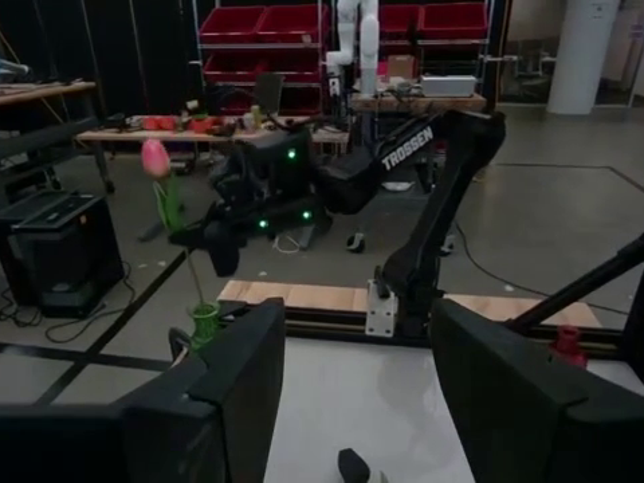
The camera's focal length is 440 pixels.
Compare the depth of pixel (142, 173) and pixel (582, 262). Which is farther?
pixel (142, 173)

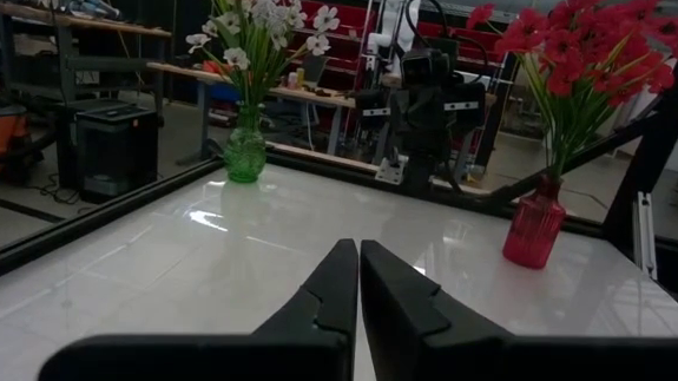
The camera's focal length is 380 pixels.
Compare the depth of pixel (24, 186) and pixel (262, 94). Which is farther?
pixel (24, 186)

